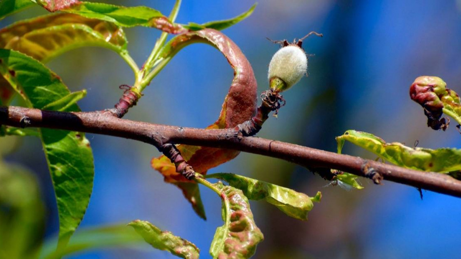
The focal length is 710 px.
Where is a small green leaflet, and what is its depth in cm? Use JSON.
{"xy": [272, 194], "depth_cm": 19.3}
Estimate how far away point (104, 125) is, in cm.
18.7
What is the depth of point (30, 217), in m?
0.235
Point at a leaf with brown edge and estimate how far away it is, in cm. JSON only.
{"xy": [230, 109], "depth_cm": 19.6}
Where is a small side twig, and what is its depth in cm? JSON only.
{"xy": [178, 161], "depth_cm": 18.7}
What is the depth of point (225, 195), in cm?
18.7
